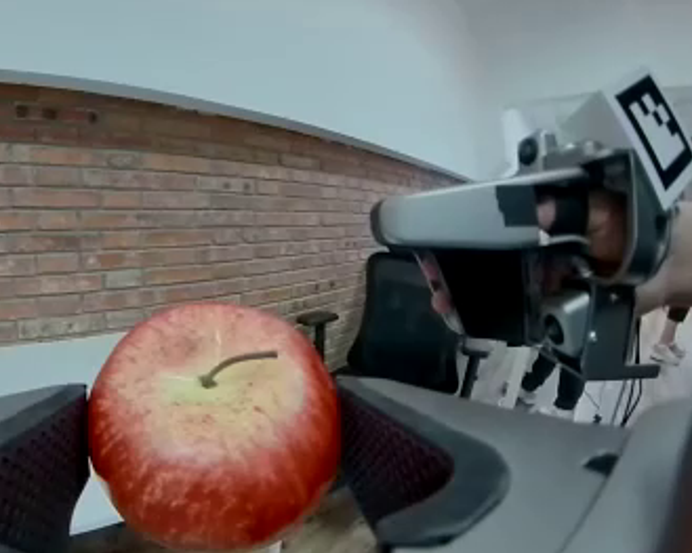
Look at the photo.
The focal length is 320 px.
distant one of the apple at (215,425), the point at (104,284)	point at (104,284)
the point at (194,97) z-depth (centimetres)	69.3
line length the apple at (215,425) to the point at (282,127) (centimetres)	116.8
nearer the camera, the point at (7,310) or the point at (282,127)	point at (7,310)
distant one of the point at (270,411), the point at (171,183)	point at (171,183)
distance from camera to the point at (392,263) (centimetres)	163.7
